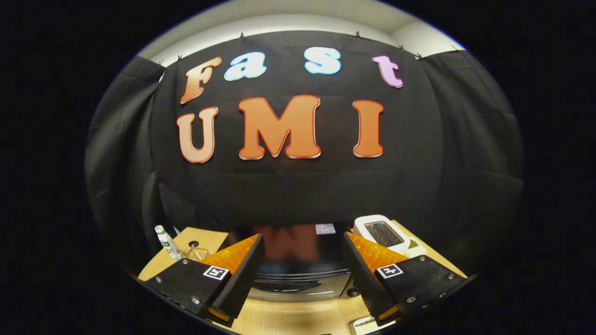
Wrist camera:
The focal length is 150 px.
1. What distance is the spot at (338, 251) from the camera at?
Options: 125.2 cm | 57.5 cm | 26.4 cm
26.4 cm
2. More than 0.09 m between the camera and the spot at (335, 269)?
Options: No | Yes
Yes
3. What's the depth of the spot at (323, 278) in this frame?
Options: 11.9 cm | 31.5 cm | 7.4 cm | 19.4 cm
19.4 cm
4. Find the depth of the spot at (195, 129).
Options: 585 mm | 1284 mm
585 mm
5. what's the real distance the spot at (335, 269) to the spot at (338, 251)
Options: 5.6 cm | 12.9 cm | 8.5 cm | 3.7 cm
5.6 cm
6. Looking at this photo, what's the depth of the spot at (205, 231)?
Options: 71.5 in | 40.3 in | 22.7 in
22.7 in
